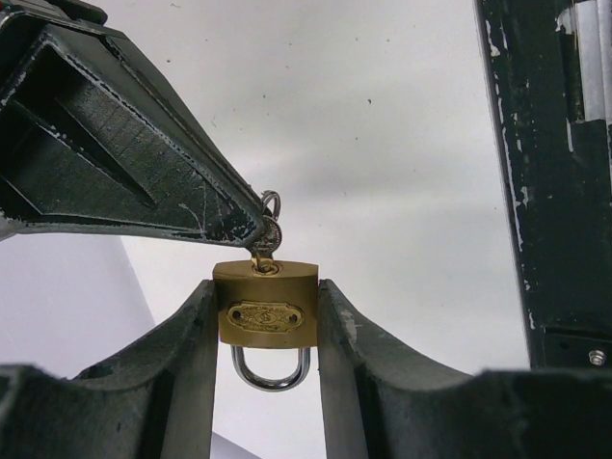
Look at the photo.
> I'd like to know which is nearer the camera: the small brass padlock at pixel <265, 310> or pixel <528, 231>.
The small brass padlock at pixel <265, 310>
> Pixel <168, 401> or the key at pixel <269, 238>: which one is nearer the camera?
Pixel <168, 401>
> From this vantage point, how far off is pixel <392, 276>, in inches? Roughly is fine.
~16 inches
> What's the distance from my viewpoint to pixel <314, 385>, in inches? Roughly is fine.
~23 inches
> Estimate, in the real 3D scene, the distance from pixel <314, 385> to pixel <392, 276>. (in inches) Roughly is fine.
~9 inches
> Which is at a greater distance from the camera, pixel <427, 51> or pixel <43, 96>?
Pixel <427, 51>
